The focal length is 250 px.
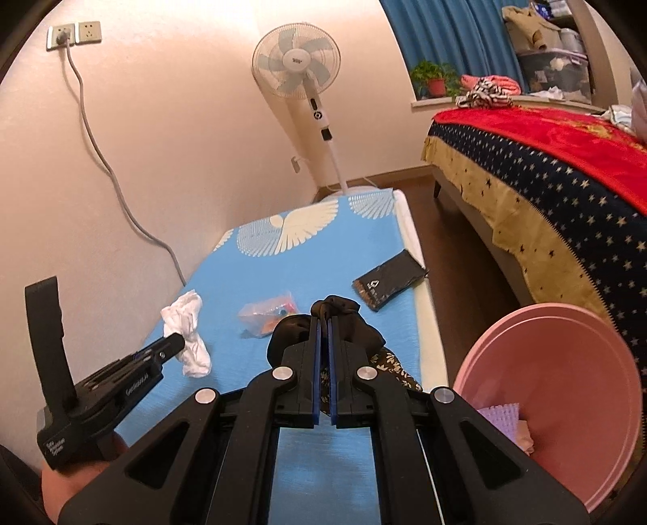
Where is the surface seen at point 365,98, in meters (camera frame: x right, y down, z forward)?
(0.252, -0.998, 1.227)

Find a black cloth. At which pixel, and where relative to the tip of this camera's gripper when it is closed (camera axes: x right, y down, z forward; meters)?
(335,308), offset (0.005, -0.013, 0.001)

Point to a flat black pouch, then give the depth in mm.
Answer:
(389, 284), 290 mm

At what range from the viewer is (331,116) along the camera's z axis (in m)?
1.31

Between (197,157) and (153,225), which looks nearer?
(153,225)

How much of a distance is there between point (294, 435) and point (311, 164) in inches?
61.76

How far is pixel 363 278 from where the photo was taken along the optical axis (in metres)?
0.32

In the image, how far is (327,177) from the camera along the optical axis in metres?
1.57

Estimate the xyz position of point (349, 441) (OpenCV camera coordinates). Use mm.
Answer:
(21, 143, 164)

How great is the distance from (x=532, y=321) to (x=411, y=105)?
4.862ft

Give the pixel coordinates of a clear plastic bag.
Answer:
(268, 317)

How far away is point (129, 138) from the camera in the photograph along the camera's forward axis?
35.1 centimetres

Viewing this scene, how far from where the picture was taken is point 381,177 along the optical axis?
1.51 m

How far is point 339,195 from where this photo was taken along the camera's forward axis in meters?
1.46

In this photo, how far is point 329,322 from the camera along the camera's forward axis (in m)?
0.12

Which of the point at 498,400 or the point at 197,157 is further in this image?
the point at 197,157

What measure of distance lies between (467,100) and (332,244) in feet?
2.71

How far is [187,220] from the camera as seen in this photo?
52.8 centimetres

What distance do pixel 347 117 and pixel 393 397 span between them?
156.1 cm
